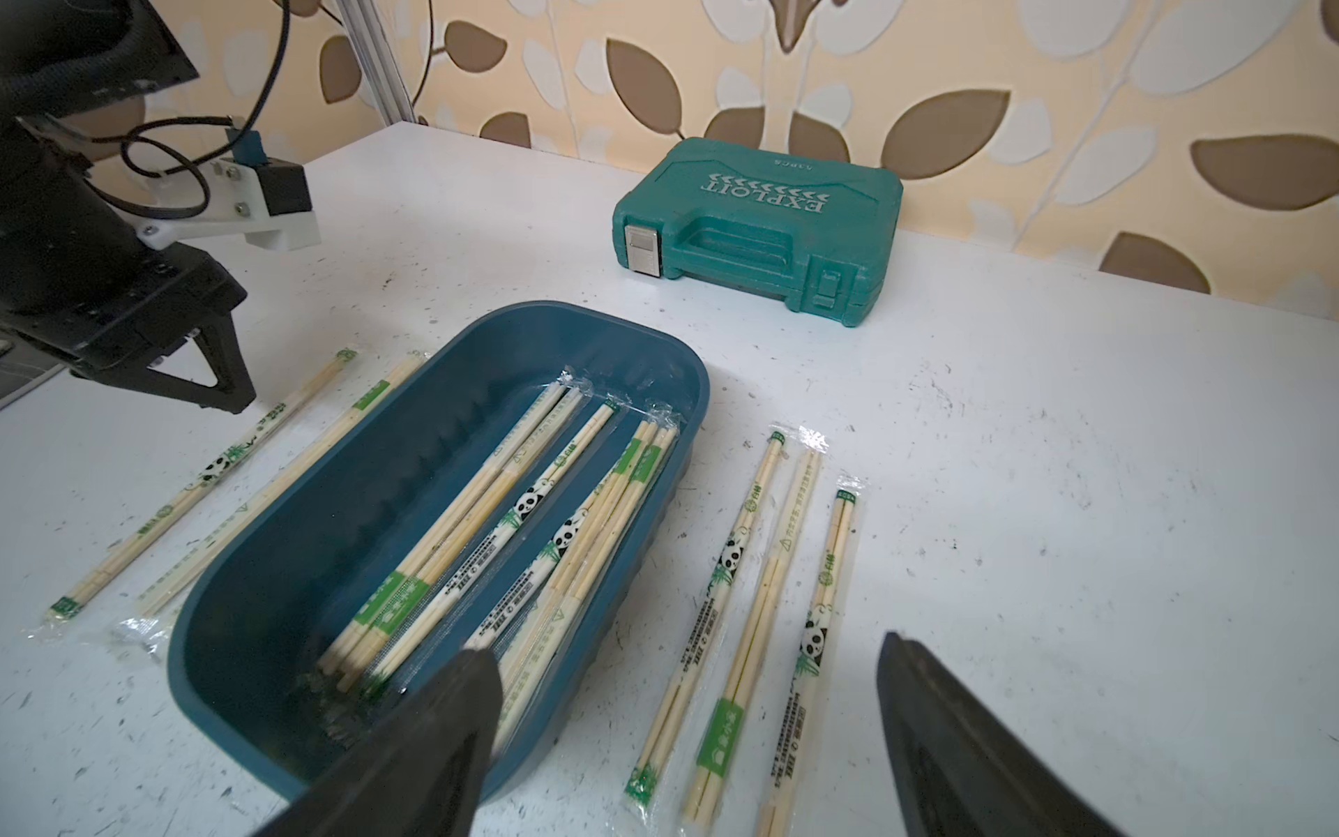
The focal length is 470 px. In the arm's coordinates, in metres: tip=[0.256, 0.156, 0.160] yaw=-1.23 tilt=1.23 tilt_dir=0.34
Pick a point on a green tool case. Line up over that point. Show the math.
Green tool case: pixel (760, 222)
Where the gripper would land: (683, 794)
Offset right in the image ≈ 0.071 m
Offset up in the image ≈ 0.376 m
Image right, in the arm's axes = (cos(yaw), sin(yaw)) = (cos(-1.23), sin(-1.23)) = (0.334, -0.942)
Image up, in the arm's axes = (-sin(yaw), cos(yaw)) = (0.942, 0.334)
Move = offset right * image right + offset up * image up = 0.071 * (0.334, -0.942) + 0.376 * (0.942, 0.334) = (0.378, 0.059) m
New position = tip + move = (0.256, 0.156) + (0.378, 0.059) = (0.634, 0.215) m
Distance to move = sqrt(0.378^2 + 0.059^2) = 0.383 m
Lined up before moving (within 0.02 m)? 0.383 >= 0.02, so no
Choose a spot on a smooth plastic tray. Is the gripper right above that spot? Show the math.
Smooth plastic tray: pixel (286, 585)
Where the gripper would land: (683, 794)
Offset right in the image ≈ -0.194 m
Offset up in the image ≈ 0.072 m
Image right, in the arm's axes = (cos(yaw), sin(yaw)) = (cos(-1.23), sin(-1.23)) = (0.334, -0.942)
Image up, in the arm's axes = (-sin(yaw), cos(yaw)) = (0.942, 0.334)
Move = offset right * image right + offset up * image up = -0.194 * (0.334, -0.942) + 0.072 * (0.942, 0.334) = (0.003, 0.207) m
New position = tip + move = (0.256, 0.156) + (0.003, 0.207) = (0.259, 0.363) m
Distance to move = sqrt(0.003^2 + 0.207^2) = 0.207 m
Lined up (within 0.02 m)? 0.207 >= 0.02, so no
